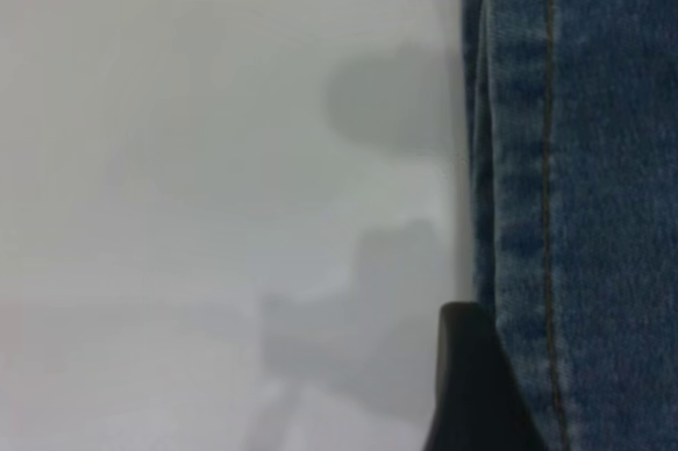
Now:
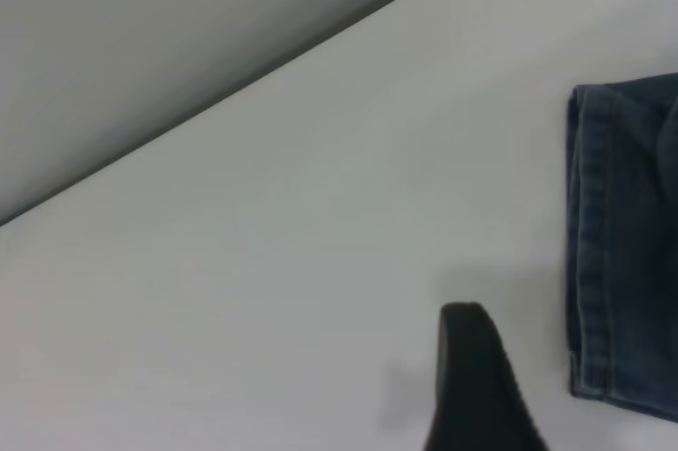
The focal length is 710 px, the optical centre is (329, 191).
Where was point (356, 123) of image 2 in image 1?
out of view
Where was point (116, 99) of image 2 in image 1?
out of view
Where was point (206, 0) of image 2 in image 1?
out of view
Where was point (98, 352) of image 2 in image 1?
out of view
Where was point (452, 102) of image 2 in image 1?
out of view
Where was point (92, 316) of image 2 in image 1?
out of view
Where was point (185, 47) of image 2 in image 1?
out of view
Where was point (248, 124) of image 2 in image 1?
out of view
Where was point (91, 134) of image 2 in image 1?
out of view
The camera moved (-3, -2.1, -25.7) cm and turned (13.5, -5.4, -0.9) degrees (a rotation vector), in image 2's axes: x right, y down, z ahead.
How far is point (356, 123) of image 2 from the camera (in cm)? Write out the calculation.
Same point in image 1: out of view, so can't triangulate
Depth ≈ 49.4 cm
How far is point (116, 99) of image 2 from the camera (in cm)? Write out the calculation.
Same point in image 1: out of view, so can't triangulate
Depth ≈ 54.2 cm
